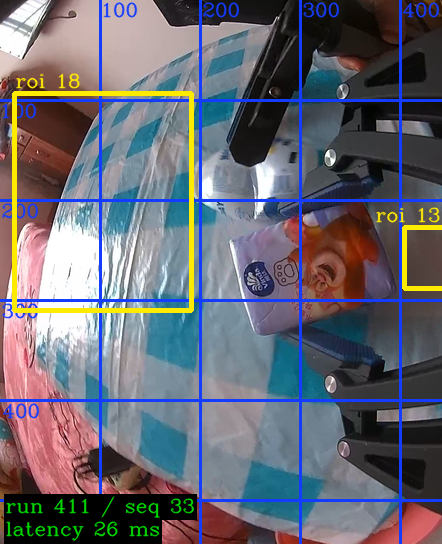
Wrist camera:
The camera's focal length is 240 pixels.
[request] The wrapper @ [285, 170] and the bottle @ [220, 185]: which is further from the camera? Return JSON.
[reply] {"answer": "bottle"}
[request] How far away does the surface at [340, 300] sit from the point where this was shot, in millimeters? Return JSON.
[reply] {"answer_mm": 91}
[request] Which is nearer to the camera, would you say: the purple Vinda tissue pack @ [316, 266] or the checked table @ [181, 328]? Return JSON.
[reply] {"answer": "purple Vinda tissue pack"}
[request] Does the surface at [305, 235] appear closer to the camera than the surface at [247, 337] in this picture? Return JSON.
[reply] {"answer": true}
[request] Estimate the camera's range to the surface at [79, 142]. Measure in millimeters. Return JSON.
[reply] {"answer_mm": 1183}
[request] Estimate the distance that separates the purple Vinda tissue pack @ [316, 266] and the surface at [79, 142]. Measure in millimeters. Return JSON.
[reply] {"answer_mm": 1693}
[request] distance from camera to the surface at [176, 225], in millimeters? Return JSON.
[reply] {"answer_mm": 201}
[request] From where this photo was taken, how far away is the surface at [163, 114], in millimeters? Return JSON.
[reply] {"answer_mm": 262}
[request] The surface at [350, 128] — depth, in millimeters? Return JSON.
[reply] {"answer_mm": 63}
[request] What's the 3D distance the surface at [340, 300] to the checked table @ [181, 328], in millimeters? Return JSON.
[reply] {"answer_mm": 122}
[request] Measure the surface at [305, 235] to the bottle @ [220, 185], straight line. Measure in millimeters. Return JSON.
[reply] {"answer_mm": 71}
